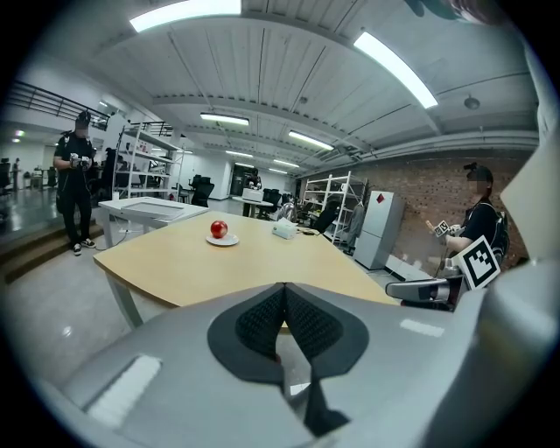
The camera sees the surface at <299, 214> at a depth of 433 cm.
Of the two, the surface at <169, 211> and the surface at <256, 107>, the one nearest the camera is the surface at <169, 211>.
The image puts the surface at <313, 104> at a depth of 203 cm.
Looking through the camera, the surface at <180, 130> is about 331 cm away.
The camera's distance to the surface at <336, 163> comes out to 446 cm.
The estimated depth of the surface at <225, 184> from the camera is 524 cm.
